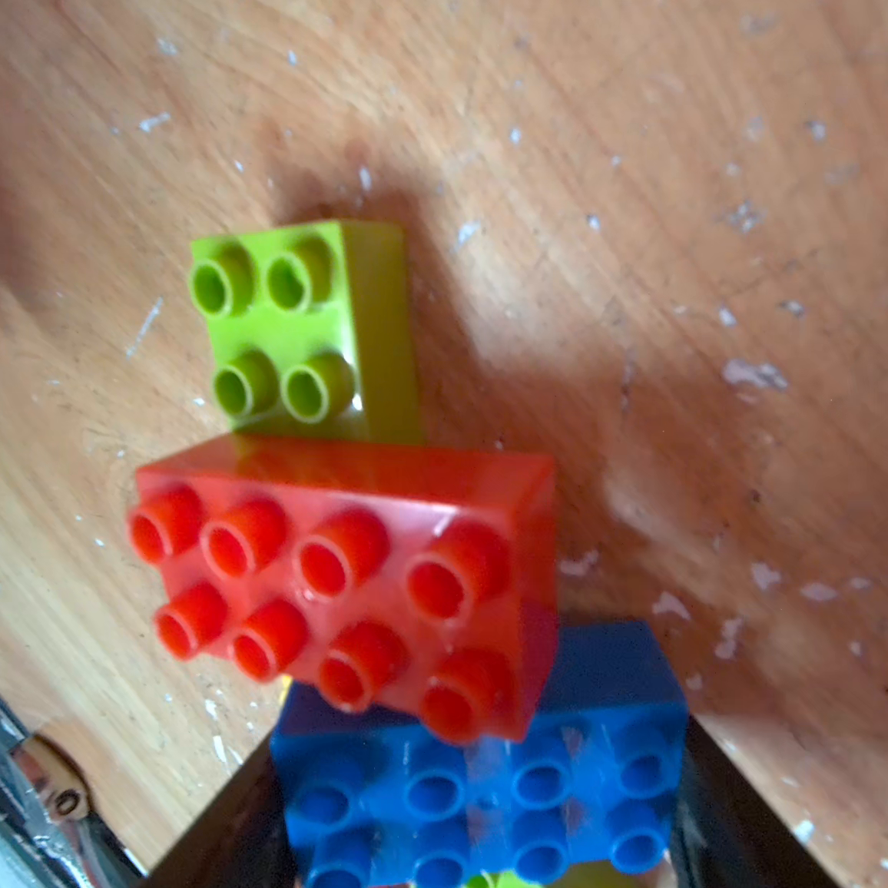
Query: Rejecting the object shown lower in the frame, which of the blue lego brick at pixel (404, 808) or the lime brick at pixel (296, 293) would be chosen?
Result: The lime brick.
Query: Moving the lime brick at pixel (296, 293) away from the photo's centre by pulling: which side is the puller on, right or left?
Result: Left.
